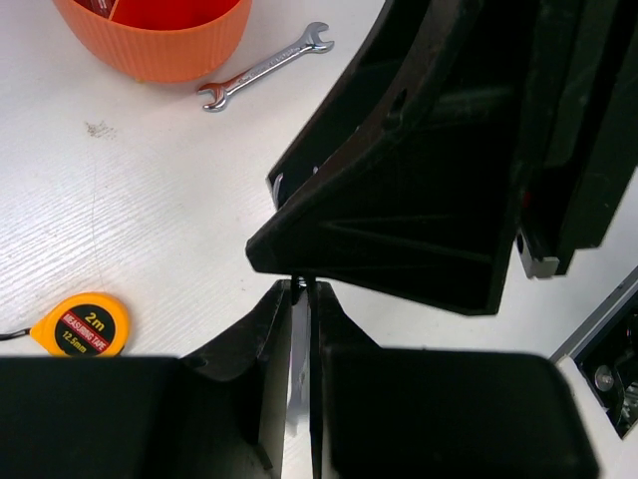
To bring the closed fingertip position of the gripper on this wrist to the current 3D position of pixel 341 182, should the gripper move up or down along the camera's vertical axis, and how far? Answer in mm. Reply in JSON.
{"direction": "up", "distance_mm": 33}

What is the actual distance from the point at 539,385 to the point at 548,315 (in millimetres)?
476

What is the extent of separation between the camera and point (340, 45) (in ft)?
1.265

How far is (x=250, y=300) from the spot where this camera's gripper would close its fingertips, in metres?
0.200

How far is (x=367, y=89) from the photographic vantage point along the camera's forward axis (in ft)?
0.405

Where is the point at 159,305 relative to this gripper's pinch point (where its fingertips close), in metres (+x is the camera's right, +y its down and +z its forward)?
(-0.122, 0.033, 0.169)

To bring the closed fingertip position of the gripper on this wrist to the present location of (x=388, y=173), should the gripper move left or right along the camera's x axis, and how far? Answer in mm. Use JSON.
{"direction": "right", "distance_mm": 23}

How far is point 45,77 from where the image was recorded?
0.308 metres

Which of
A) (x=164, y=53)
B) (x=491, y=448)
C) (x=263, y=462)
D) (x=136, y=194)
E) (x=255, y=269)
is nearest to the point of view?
(x=491, y=448)

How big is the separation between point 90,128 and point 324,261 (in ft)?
0.934

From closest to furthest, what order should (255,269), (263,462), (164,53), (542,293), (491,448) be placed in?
(491,448)
(263,462)
(255,269)
(164,53)
(542,293)

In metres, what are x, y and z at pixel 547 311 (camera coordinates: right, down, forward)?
(0.262, 0.074, 0.434)

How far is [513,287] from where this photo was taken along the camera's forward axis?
0.423m

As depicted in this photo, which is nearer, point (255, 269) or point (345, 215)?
point (345, 215)

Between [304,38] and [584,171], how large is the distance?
35.3 cm

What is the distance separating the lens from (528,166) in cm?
7.5

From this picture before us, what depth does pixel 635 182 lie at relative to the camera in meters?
0.494

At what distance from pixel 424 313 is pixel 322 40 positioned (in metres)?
0.288

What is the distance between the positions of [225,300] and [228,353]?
0.862 ft

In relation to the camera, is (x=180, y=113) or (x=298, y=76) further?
(x=298, y=76)

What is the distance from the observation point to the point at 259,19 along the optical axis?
1.192 ft

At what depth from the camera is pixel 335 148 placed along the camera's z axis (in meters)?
0.138

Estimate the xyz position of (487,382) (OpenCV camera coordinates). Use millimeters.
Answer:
(14, 11, 32)

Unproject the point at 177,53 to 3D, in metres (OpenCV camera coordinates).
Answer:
(-0.096, -0.134, 0.269)

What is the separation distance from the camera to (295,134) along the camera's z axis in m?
0.365

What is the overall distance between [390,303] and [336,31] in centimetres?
27.5

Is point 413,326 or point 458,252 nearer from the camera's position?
point 458,252
